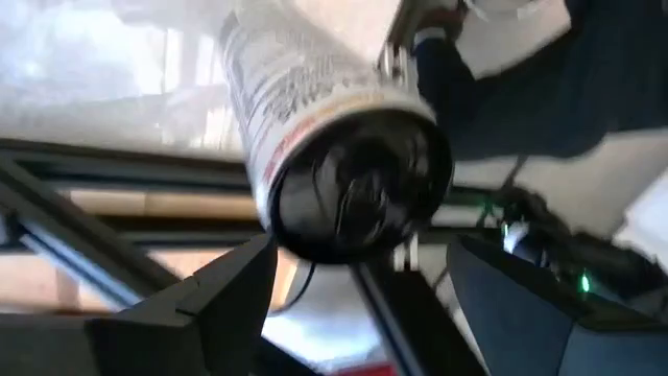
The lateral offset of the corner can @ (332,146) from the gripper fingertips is 11 millimetres to the left.
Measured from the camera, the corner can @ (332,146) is 82 millimetres away.
